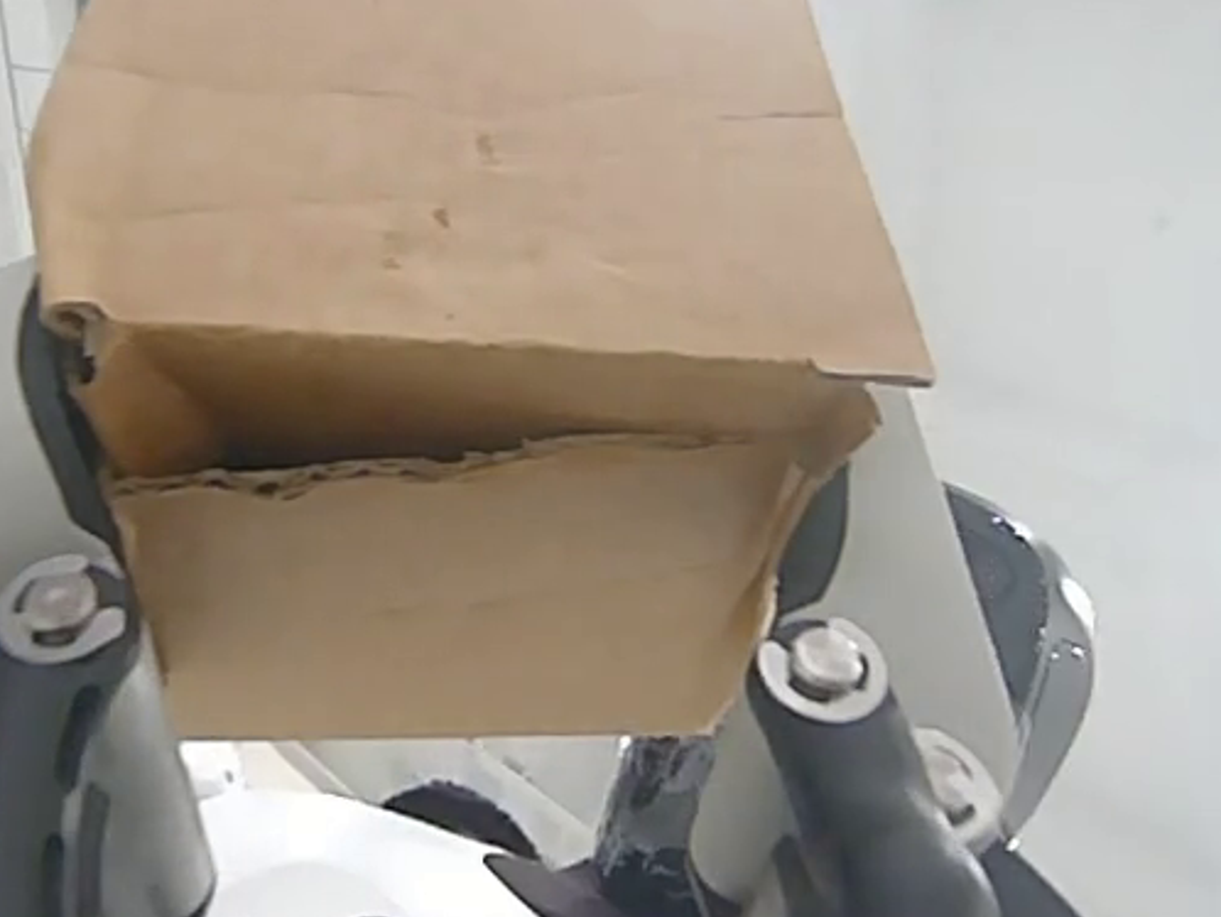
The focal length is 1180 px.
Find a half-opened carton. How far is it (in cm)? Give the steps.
Pixel: (467, 268)
Endpoints: (47, 308), (910, 308)
Apparent size = 910 - 47 = 863 px
Real size ≈ 7.5 cm
Distance from the camera = focal length · real size / apparent size = 1180 · 7.5 / 863 = 10.3 cm
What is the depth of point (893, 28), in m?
5.54
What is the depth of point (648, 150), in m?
0.11
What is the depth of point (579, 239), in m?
0.11
